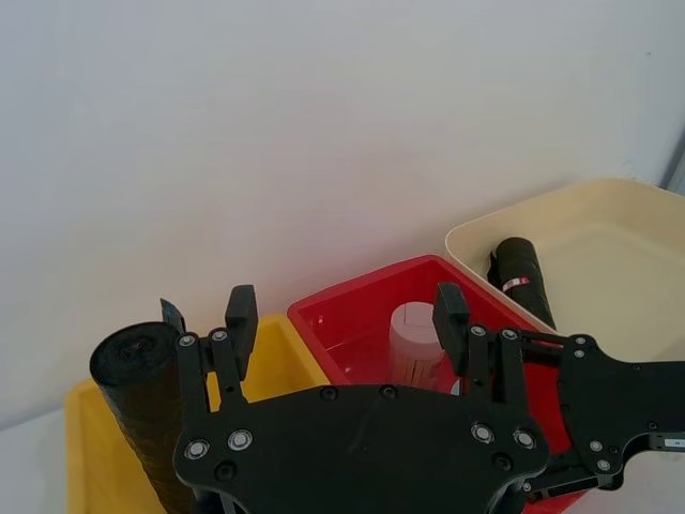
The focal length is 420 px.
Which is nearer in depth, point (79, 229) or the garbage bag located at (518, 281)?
Looking at point (79, 229) and the garbage bag located at (518, 281), the camera sits closer to point (79, 229).
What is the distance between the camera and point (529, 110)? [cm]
Looking through the camera, point (529, 110) is about 52.8 centimeters away.
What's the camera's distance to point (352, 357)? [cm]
The depth of point (352, 357) is 44.8 centimeters.
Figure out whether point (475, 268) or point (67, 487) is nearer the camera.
Between point (475, 268) and point (67, 487), the nearer to the camera turns out to be point (67, 487).
